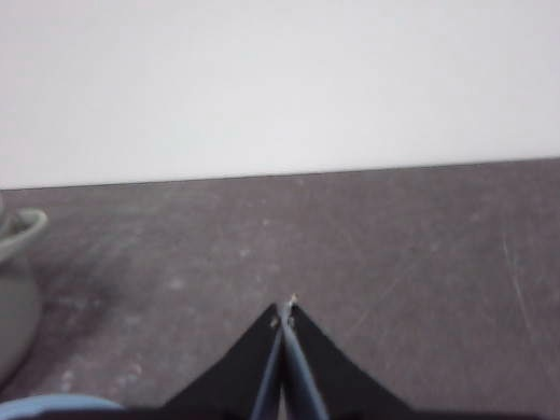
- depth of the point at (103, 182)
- That's 822mm.
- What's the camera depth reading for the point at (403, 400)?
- It's roughly 329mm from the lens.
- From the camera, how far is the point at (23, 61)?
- 743mm, roughly.
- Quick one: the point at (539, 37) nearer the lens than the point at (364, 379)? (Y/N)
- N.
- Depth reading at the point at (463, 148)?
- About 755mm.
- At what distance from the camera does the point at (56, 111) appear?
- The camera is 773mm from the point at (56, 111).
